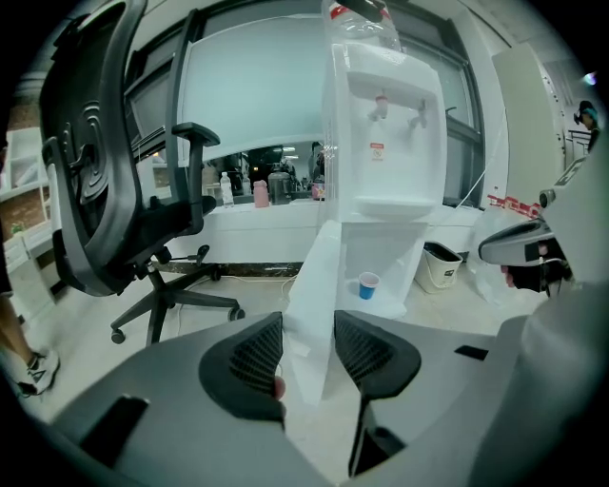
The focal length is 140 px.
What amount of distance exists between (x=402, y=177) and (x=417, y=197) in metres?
0.070

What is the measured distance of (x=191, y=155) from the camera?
326 mm

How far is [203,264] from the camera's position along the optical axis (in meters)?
0.730

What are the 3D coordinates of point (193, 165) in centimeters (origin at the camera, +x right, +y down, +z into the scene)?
(-33.2, -23.2, 33.7)

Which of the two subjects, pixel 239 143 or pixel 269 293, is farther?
pixel 239 143

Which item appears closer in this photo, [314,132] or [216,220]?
[216,220]

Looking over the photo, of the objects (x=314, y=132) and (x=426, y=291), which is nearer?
(x=426, y=291)

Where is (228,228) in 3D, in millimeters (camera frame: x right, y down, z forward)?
(-381, -68, 674)

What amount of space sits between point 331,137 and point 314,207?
1.174ft

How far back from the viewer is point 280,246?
70.7 centimetres

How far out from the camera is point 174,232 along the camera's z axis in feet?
1.052

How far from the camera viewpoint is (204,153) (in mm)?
808

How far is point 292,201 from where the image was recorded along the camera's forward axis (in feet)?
2.685

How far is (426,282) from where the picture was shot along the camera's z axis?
550 millimetres

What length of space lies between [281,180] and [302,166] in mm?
340

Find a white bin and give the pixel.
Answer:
[441, 267]

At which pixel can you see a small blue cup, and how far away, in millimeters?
(367,286), 455 millimeters

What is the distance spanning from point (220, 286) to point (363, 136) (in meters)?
0.871

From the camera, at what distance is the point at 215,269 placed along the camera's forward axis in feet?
2.412
